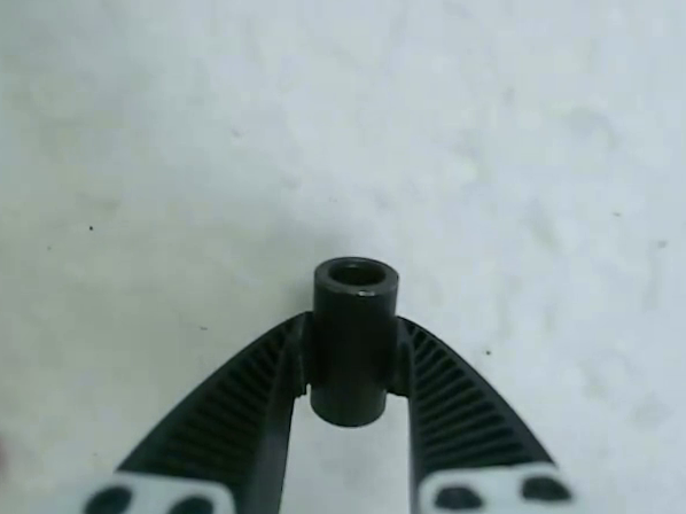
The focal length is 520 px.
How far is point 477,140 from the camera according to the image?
0.415 feet

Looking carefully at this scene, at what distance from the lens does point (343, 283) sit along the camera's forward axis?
0.404ft

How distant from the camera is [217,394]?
99 millimetres

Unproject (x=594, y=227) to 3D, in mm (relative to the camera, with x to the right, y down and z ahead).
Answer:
(64, -7, 131)

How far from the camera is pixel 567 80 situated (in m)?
0.122

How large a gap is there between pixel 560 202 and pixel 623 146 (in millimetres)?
20

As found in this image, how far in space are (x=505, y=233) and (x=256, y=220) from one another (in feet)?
0.212

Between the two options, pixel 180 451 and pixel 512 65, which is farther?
pixel 512 65

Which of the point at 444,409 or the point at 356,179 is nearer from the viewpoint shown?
the point at 444,409

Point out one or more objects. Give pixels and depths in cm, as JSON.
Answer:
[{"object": "held sleeve", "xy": [353, 339], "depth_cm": 11.3}]

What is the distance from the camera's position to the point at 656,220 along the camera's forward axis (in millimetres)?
129

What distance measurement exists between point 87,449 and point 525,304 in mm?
134

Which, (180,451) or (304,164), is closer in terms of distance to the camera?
(180,451)

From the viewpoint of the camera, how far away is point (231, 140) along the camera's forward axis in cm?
13.0

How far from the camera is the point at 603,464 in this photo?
0.148 m

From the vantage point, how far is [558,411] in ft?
0.475

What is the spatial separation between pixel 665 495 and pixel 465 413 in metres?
0.103

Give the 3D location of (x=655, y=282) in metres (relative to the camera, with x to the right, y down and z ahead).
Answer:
(0.082, 0.007, 0.134)
